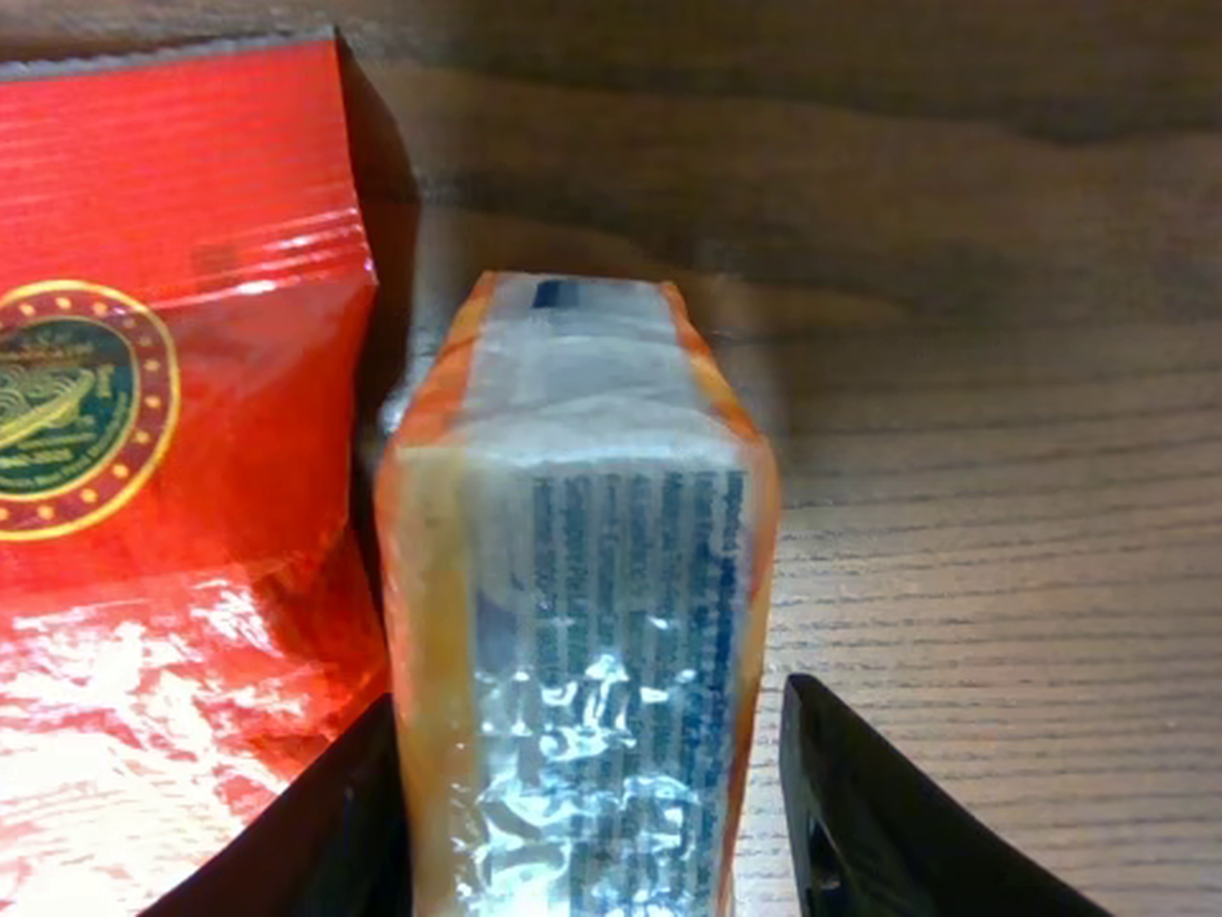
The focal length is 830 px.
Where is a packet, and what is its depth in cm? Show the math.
Position in the image: (586, 485)
Opposite edges: (385, 594), (770, 594)
Apparent size = 770 - 385 = 385 px
Actual size ≈ 2.9 cm
Depth = focal length * actual size / apparent size = 830 * 2.9 / 385 = 6.3 cm
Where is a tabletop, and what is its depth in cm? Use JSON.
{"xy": [1098, 383], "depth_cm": 10.6}
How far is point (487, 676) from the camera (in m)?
0.062
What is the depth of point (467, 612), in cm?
6.1
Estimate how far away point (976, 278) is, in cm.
10.1
